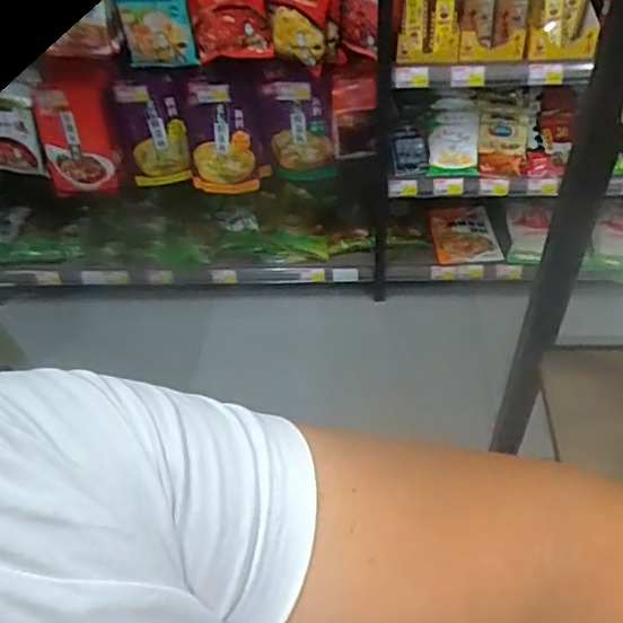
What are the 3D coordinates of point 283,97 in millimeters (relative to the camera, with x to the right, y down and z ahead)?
(-59, -459, 1377)

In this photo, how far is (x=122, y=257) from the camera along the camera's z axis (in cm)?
175.7

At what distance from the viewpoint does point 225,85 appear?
133.0 cm

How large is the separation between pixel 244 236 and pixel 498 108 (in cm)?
75.2

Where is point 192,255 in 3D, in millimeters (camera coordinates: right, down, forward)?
(-331, -155, 1781)

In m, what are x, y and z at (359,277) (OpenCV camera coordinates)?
(0.137, -0.098, 1.833)

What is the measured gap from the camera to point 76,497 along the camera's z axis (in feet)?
0.588

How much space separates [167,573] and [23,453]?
0.054 meters

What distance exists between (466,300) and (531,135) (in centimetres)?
49.6

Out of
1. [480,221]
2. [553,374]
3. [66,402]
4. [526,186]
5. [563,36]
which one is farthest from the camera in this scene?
[480,221]

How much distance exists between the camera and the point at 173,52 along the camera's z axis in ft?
4.066

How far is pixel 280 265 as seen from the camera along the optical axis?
1778mm

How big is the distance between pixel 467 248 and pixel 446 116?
0.393 meters

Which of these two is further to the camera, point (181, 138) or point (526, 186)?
point (526, 186)

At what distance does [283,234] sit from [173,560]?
1608 mm

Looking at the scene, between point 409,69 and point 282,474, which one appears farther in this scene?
point 409,69

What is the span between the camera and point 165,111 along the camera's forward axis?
4.499 feet

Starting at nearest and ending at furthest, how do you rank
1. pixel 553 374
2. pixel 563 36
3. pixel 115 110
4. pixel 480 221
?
pixel 553 374
pixel 115 110
pixel 563 36
pixel 480 221

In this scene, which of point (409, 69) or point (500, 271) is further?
point (500, 271)

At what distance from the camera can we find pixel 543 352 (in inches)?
27.85

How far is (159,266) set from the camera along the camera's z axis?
177.4cm

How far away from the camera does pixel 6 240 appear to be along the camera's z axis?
1.749 metres

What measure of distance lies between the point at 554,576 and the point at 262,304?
165.6 centimetres
